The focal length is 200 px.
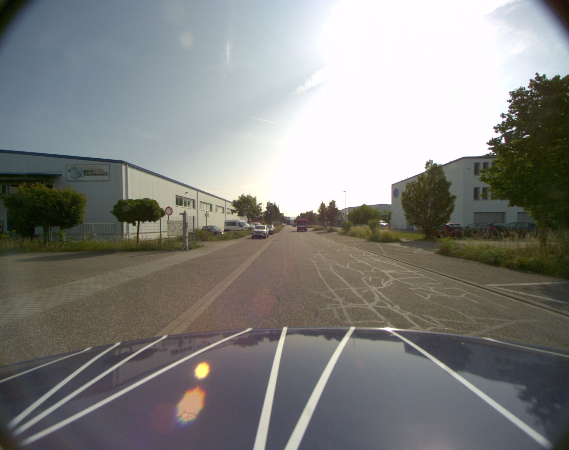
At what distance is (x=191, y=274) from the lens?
6.71m

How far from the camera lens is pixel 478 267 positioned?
7451mm

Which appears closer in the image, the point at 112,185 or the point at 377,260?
the point at 377,260

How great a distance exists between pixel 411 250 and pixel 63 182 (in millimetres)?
30237

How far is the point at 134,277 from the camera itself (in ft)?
21.0

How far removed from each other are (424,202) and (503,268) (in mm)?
10893

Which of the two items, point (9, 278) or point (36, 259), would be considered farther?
point (36, 259)

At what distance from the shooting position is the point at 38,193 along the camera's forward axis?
11.7 metres

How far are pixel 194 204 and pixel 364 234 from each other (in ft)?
90.0

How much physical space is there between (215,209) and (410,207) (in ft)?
120

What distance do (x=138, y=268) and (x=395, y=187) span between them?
44694mm

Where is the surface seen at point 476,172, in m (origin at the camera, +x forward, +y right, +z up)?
(29.14, 27.85, 8.03)

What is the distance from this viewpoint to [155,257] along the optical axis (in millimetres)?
10183

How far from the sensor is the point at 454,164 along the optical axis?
26.1 meters

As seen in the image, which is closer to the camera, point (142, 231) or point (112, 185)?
point (112, 185)

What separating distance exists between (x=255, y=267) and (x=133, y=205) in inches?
373

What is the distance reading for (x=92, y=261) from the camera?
364 inches

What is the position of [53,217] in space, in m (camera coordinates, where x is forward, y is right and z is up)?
(11.63, -13.53, 0.56)

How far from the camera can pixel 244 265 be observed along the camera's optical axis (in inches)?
338

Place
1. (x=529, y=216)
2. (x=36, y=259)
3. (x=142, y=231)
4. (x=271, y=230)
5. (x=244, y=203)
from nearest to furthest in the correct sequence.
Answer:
(x=529, y=216) → (x=36, y=259) → (x=142, y=231) → (x=271, y=230) → (x=244, y=203)

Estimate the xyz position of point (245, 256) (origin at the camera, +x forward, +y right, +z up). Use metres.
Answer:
(10.57, -2.15, -1.57)

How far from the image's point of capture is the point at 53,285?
545 cm

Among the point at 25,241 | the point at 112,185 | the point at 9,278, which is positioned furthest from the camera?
the point at 112,185
